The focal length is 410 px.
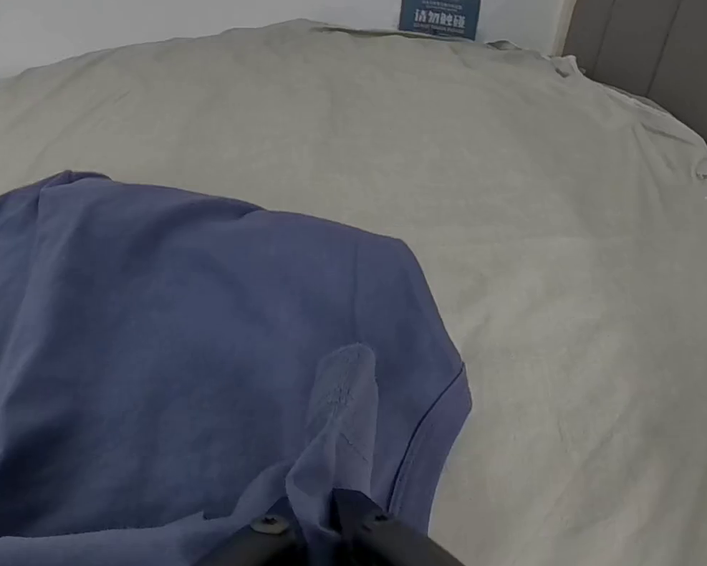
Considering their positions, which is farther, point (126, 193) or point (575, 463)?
point (126, 193)

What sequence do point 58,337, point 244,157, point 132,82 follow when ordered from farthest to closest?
point 132,82
point 244,157
point 58,337

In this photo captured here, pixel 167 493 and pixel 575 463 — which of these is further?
pixel 575 463

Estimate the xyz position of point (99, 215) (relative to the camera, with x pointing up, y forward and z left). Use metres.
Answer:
(0.039, 0.189, 0.135)

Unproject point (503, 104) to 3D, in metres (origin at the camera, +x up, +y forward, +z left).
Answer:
(0.204, 0.421, -0.171)

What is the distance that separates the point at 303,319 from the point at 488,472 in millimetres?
103

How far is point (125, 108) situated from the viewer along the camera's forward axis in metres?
0.380

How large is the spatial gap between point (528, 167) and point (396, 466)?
27.4cm

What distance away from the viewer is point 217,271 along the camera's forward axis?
0.182 m

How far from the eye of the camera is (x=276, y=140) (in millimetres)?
319

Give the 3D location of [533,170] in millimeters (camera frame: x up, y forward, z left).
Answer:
(96, 316, -151)

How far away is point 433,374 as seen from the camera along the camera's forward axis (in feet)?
0.544

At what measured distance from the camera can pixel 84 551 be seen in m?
0.094

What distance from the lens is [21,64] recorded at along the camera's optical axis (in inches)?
27.46

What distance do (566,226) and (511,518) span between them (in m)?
0.204

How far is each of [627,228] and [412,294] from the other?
21.7 cm

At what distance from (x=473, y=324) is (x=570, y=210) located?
14.9cm

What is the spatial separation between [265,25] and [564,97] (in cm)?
63.4

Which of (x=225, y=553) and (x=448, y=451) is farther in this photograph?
(x=448, y=451)

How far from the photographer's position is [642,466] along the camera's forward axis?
0.504ft

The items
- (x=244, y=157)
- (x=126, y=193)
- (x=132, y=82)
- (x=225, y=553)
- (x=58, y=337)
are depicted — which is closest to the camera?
(x=225, y=553)

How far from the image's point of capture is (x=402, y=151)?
1.040 feet

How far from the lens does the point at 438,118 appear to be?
1.215 feet
